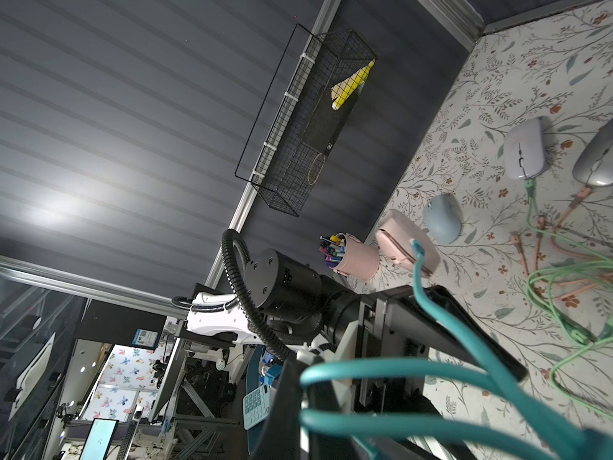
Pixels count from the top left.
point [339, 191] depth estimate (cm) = 77.6
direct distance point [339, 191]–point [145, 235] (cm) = 55.1
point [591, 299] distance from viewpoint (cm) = 32.9
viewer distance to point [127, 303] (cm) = 72.8
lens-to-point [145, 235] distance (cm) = 69.7
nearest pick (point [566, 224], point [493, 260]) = point [566, 224]
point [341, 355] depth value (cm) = 19.0
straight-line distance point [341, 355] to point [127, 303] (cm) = 76.0
